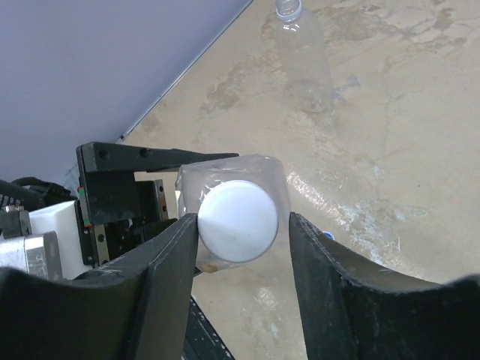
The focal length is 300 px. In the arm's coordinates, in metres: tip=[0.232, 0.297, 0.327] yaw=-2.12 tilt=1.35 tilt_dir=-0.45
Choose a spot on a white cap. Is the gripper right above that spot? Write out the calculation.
White cap: pixel (238, 221)
Going straight down, the gripper lands at: (243, 220)
Offset right in the picture ≈ 0.004 m
Offset up in the picture ≈ -0.005 m
Picture right, in the arm's axes = (cos(yaw), sin(yaw)) = (cos(-2.12), sin(-2.12)) = (-0.522, -0.853)
Picture up, in the arm's axes = (-sin(yaw), cos(yaw)) = (0.853, -0.522)
Move = offset right × picture right + offset up × picture up = 0.004 × (-0.522, -0.853) + (-0.005) × (0.853, -0.522) = (-0.006, -0.001) m
New position = tip + move = (0.232, 0.297) + (-0.006, -0.001) = (0.226, 0.296) m
Distance to move = √((-0.006)² + (-0.001)²) = 0.006 m
Lined up (within 0.02 m)? 0.006 < 0.02, so yes
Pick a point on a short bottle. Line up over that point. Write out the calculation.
Short bottle: pixel (304, 60)
Going straight down, the gripper lands at: (243, 220)
Offset right in the picture ≈ 0.013 m
Offset up in the picture ≈ 0.287 m
Picture right, in the arm's axes = (cos(yaw), sin(yaw)) = (cos(-2.12), sin(-2.12)) = (-0.522, -0.853)
Picture up, in the arm's axes = (-sin(yaw), cos(yaw)) = (0.853, -0.522)
Move = offset right × picture right + offset up × picture up = 0.013 × (-0.522, -0.853) + 0.287 × (0.853, -0.522) = (0.238, -0.161) m
New position = tip + move = (0.232, 0.297) + (0.238, -0.161) = (0.470, 0.136) m
Distance to move = √(0.238² + (-0.161)²) = 0.287 m
Lined up before the move (within 0.02 m)? 0.287 ≥ 0.02, so no
